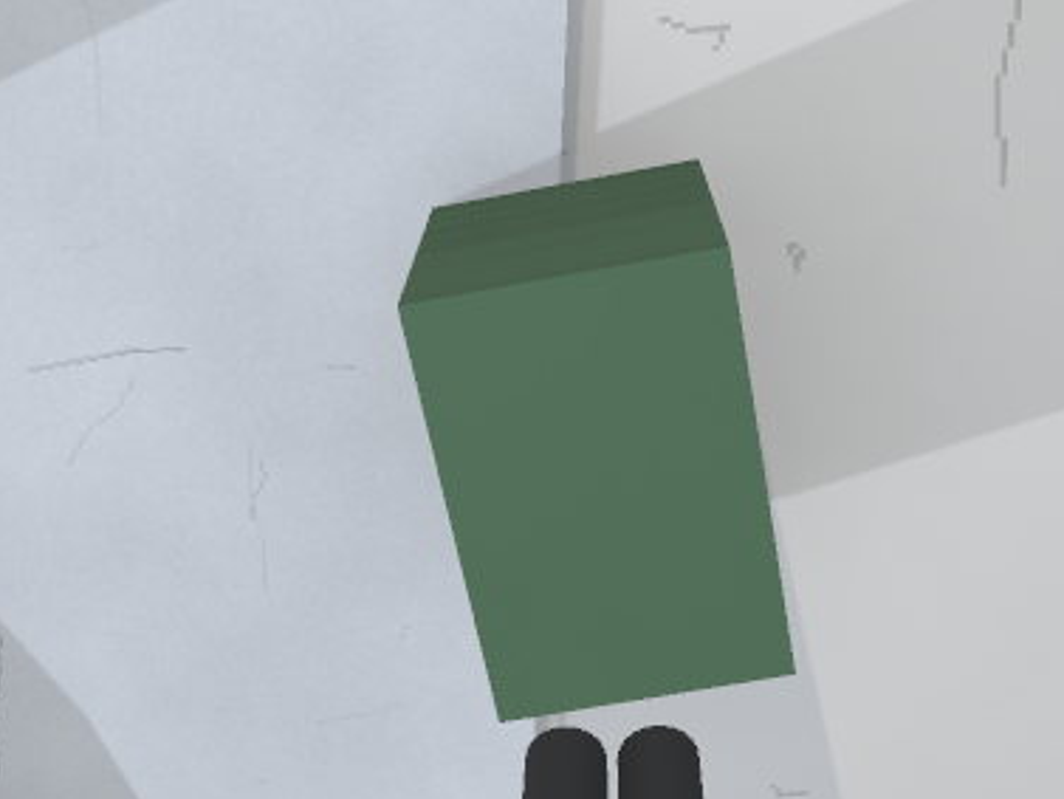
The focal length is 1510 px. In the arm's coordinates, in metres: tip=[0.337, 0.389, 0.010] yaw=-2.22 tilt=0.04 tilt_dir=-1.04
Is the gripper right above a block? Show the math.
Block: at (596, 441)
Where the gripper would land: (602, 518)
Gap right in the picture: about 0.000 m
Gap up in the picture: about 0.009 m
Picture right, in the arm's axes = (cos(yaw), sin(yaw)) = (cos(-2.22), sin(-2.22)) = (-0.605, -0.797)
Picture up, in the arm's axes = (-sin(yaw), cos(yaw)) = (0.797, -0.605)
Move = gap right * picture right + gap up * picture up = 0.000 * (-0.605, -0.797) + 0.009 * (0.797, -0.605) = (0.007, -0.005) m
Target = tip + move = (0.337, 0.389) + (0.007, -0.005) = (0.344, 0.384) m
Distance to move = sqrt(0.007^2 + (-0.005)^2) = 0.009 m
Lined up (within 0.02 m)? 0.009 < 0.02, so yes
